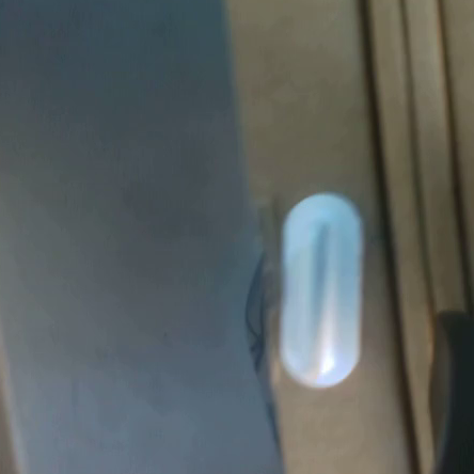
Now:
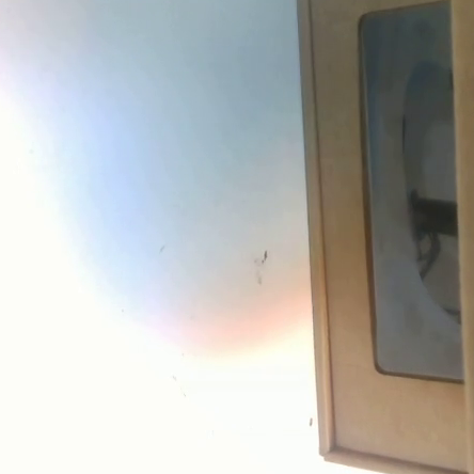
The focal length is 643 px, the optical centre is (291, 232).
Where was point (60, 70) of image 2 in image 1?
out of view
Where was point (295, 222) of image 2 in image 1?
out of view
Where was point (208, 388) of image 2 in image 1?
out of view
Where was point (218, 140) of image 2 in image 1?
out of view
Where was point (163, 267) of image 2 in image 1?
out of view
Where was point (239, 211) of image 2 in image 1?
out of view
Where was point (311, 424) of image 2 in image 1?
out of view
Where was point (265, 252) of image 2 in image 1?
out of view
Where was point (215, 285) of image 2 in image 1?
out of view
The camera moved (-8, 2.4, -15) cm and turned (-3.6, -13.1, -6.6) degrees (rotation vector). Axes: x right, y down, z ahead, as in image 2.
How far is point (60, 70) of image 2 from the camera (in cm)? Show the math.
Same point in image 1: out of view, so can't triangulate
Depth ≈ 19.8 cm
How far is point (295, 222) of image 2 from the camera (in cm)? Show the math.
Same point in image 1: out of view, so can't triangulate
Depth ≈ 33.0 cm
